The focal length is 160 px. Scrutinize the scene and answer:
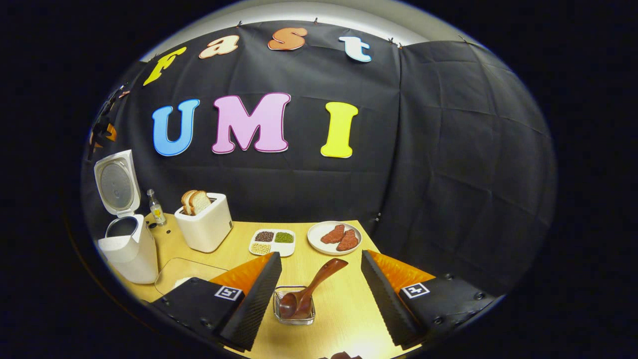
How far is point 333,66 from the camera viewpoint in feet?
2.04

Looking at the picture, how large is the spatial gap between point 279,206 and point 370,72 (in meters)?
0.97

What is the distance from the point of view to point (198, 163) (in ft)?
1.87

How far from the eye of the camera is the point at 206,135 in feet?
1.81

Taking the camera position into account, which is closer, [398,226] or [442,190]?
[442,190]

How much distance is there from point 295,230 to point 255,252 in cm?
19.6

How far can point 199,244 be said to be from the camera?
358mm

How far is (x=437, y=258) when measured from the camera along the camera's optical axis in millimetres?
547

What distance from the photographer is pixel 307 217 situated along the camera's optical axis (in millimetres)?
785

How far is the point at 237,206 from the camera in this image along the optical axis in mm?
675

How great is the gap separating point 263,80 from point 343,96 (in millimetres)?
394

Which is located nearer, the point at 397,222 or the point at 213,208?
the point at 213,208

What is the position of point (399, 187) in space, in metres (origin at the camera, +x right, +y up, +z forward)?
(0.457, -0.050, 0.826)

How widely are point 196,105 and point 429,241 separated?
136.8 cm

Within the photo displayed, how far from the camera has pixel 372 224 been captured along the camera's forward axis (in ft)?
3.06

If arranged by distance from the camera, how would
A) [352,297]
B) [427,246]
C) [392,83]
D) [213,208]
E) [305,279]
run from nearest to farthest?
1. [352,297]
2. [305,279]
3. [213,208]
4. [427,246]
5. [392,83]

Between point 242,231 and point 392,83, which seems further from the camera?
point 392,83

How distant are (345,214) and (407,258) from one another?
494 millimetres

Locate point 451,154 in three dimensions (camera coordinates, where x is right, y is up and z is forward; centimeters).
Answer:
(63.4, 14.1, 55.6)

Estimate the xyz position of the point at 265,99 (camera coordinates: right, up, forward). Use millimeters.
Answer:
(-234, 400, 585)

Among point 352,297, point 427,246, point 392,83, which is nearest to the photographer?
point 352,297

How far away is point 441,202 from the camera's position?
595 millimetres

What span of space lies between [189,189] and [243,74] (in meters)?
0.67
